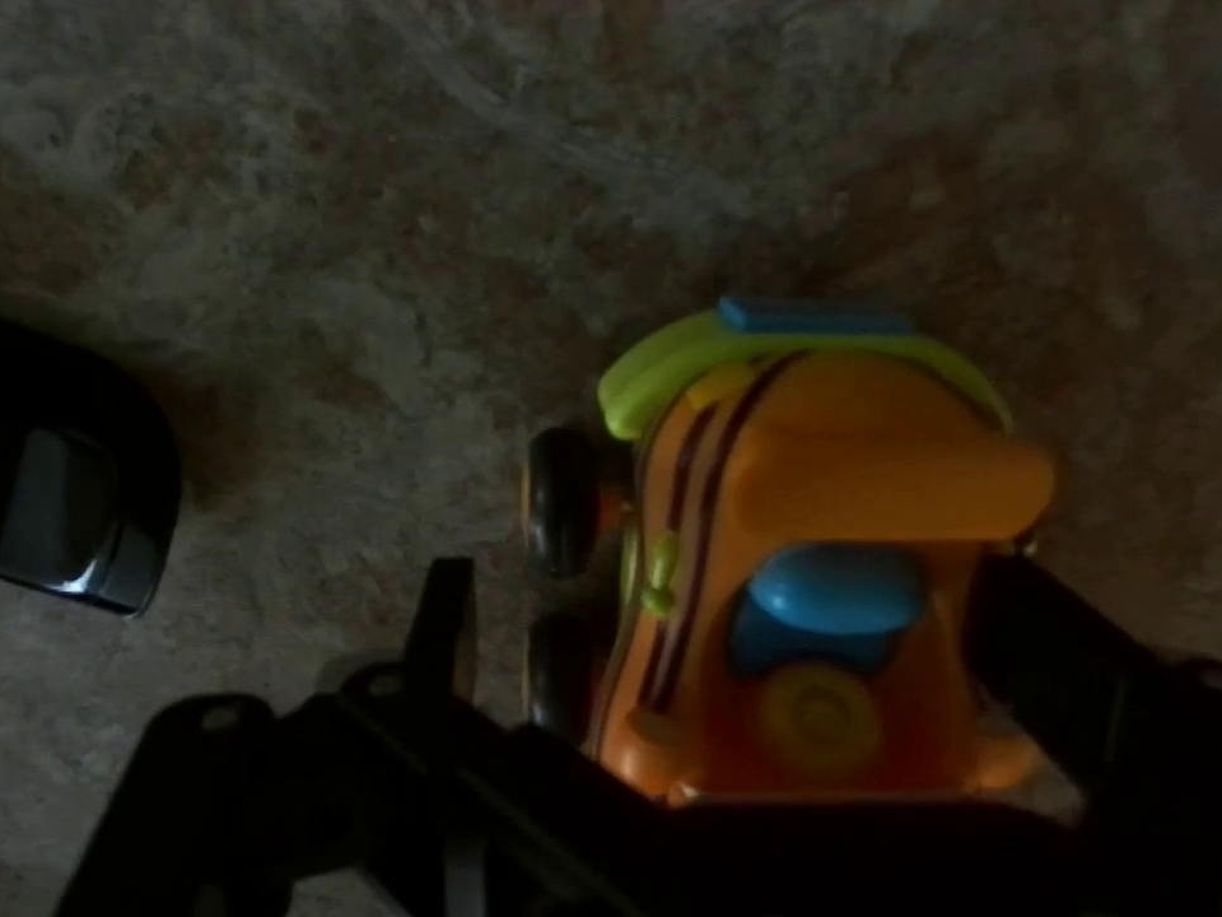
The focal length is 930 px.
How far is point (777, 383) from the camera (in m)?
0.140
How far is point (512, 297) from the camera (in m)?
0.178
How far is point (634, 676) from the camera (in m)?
0.149
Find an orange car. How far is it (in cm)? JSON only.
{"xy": [829, 482], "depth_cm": 13.0}
